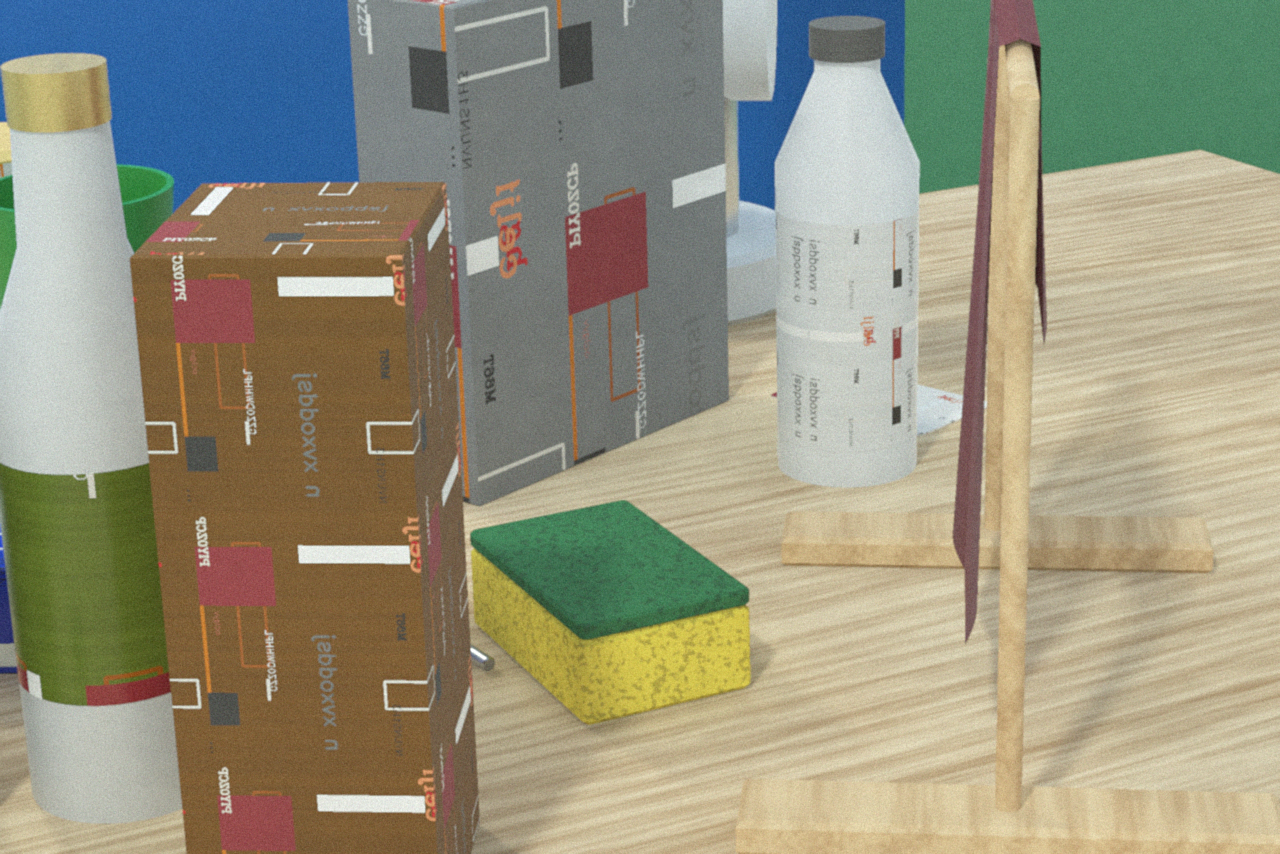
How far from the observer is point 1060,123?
450.5 cm

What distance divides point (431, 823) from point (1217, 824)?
0.230 meters

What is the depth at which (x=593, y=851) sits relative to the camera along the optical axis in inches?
30.22

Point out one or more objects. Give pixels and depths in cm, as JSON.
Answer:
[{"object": "sponge", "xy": [611, 610], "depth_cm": 84.5}, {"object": "box", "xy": [310, 517], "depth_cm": 67.3}]

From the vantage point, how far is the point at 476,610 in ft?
3.024

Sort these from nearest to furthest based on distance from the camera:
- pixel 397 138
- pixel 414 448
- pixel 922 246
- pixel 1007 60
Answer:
pixel 414 448 → pixel 1007 60 → pixel 397 138 → pixel 922 246

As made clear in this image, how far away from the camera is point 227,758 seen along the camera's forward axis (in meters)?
0.699

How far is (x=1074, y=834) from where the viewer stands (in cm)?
74.7

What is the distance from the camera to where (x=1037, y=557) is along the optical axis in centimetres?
95.9

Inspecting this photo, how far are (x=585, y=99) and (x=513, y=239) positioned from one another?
0.067 m

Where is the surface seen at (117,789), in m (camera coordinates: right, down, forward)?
(-0.161, 0.111, 0.789)

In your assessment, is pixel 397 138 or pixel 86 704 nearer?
pixel 86 704

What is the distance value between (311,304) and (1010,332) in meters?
0.195

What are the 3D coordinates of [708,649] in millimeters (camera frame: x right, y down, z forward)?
(23, 74, 858)

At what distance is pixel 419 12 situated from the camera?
0.985 meters

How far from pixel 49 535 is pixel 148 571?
0.031 meters

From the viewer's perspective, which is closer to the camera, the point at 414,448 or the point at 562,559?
the point at 414,448

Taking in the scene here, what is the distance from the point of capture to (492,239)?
39.92 inches
